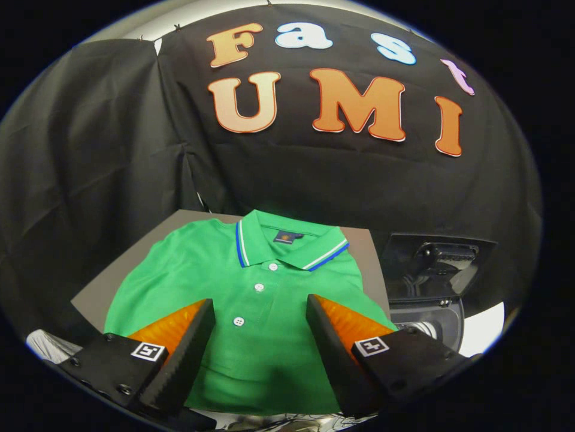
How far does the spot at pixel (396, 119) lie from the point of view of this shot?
~22.4in
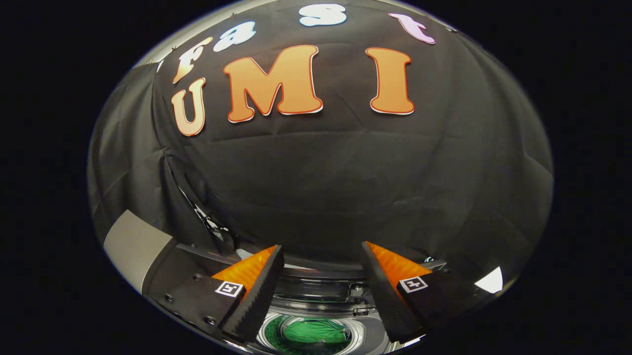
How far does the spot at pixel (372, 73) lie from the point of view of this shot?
~16.4in
